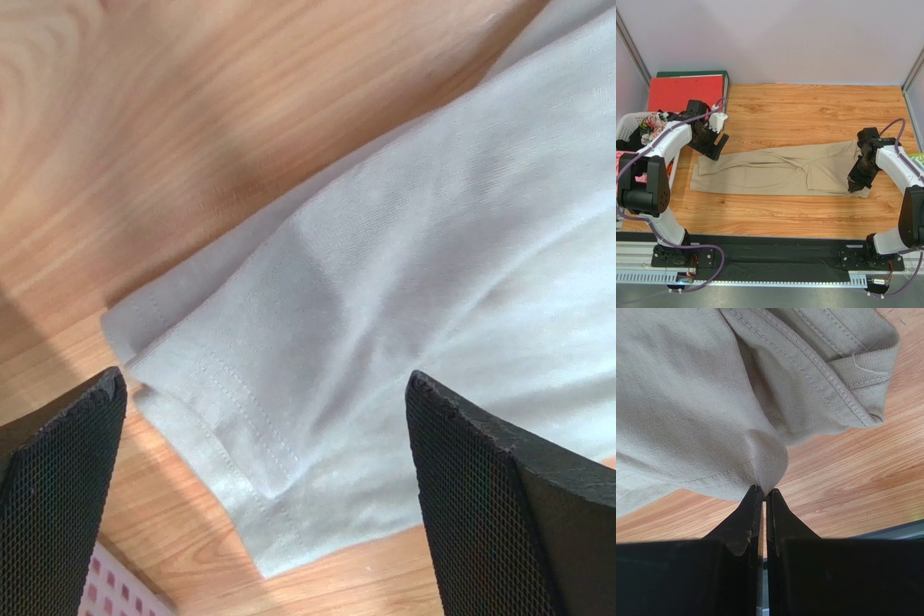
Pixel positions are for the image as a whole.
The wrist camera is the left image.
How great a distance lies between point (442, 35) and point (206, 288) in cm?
10.9

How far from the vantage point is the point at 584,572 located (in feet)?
0.220

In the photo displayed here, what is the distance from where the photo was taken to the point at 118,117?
6.66 inches

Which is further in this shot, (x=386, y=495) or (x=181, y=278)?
(x=386, y=495)

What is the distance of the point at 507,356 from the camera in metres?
0.216

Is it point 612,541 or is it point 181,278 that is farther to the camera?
point 181,278

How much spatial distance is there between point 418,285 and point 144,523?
168 mm

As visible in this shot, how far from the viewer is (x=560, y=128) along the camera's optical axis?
17.0cm

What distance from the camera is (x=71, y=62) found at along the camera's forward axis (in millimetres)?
161

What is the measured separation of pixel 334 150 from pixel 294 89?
0.022 m

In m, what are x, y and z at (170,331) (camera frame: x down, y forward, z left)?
(0.008, 0.190, 0.048)

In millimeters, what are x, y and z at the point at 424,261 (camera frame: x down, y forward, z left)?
(-15, 191, -39)

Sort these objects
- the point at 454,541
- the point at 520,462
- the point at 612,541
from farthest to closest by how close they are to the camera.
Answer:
the point at 454,541 → the point at 520,462 → the point at 612,541

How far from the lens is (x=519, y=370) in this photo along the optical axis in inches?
8.62

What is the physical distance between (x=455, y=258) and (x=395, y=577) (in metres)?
0.172

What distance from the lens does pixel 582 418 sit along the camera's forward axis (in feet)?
0.752

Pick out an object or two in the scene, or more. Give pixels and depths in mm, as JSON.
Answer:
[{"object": "table", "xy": [0, 290], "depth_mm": 195}]

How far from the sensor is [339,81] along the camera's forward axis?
0.168m
